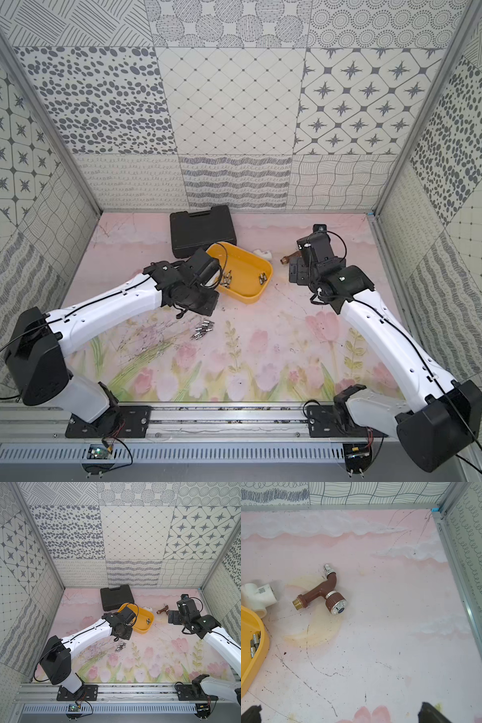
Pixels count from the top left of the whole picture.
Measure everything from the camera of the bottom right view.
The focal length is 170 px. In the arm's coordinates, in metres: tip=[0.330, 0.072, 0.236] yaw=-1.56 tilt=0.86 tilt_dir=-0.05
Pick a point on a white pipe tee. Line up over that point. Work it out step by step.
White pipe tee: at (257, 595)
Going straight down, the gripper lands at: (330, 699)
Error right in the picture ≈ -0.141 m
Error up in the picture ≈ 0.165 m
Picture right, in the arm's axes = (cos(yaw), sin(yaw)) = (cos(-1.56), sin(-1.56)) = (0.011, -1.000)
Picture up, in the arm's axes = (-sin(yaw), cos(yaw)) = (1.000, 0.011)
Move = error right · picture right + error up · picture up = -0.141 · (0.011, -1.000) + 0.165 · (1.000, 0.011) = (0.163, 0.143) m
Goal = tip + move = (0.330, 0.072) + (0.163, 0.143) = (0.493, 0.215) m
Distance to move = √(0.163² + 0.143²) = 0.217 m
Lined up before the move (within 0.02 m)? 0.217 ≥ 0.02, so no
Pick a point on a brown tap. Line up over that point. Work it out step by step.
Brown tap: at (321, 594)
Going straight down, the gripper lands at: (330, 699)
Error right in the picture ≈ -0.023 m
Error up in the picture ≈ 0.181 m
Picture right, in the arm's axes = (cos(yaw), sin(yaw)) = (cos(-1.56), sin(-1.56)) = (0.011, -1.000)
Picture up, in the arm's axes = (-sin(yaw), cos(yaw)) = (1.000, 0.011)
Move = error right · picture right + error up · picture up = -0.023 · (0.011, -1.000) + 0.181 · (1.000, 0.011) = (0.181, 0.025) m
Goal = tip + move = (0.330, 0.072) + (0.181, 0.025) = (0.511, 0.097) m
Distance to move = √(0.181² + 0.025²) = 0.183 m
Lined up before the move (within 0.02 m)? 0.183 ≥ 0.02, so no
